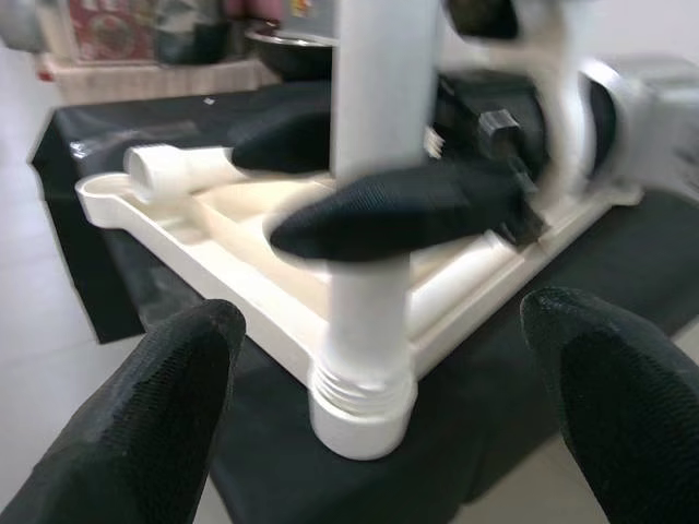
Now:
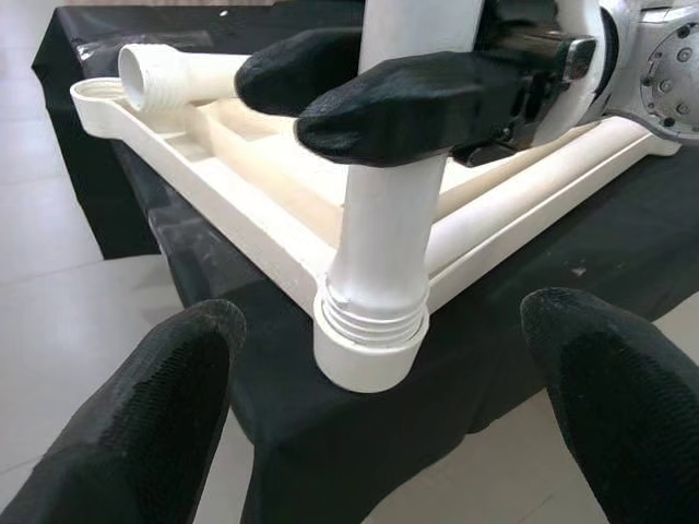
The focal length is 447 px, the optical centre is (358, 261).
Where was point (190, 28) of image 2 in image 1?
[177, 120]
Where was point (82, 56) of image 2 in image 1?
[80, 154]
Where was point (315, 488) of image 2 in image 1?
out of view
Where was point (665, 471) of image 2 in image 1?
on the gripper
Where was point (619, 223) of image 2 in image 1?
[596, 279]
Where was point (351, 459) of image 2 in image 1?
out of view
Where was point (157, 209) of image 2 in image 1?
[153, 302]
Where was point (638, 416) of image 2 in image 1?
on the gripper
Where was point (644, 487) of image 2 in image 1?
on the gripper
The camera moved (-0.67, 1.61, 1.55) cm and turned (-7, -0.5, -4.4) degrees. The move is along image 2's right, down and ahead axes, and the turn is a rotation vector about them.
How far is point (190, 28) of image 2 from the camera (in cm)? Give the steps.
Match in image 1: (177, 120)
Lens distortion: small
Corrected for the turn = (177, 120) rotated by (7, 0.5, 4.4) degrees = (187, 44)
Parallax in y = 44 − 28 = 16 px
Pixels from centre = 44 − 261 = -217 px
Depth = (focal length × move down − pixels from centre × move ahead) ÷ parallax = (447 × 1.61 − (-217) × 1.55) ÷ 16 = (719.67 − (-336.35)) ÷ 16 = 1056.02 ÷ 16 = 66.0 cm
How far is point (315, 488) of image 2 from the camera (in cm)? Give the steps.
Match in image 1: out of view, so can't triangulate
Estimated depth ≈ 22.7 cm
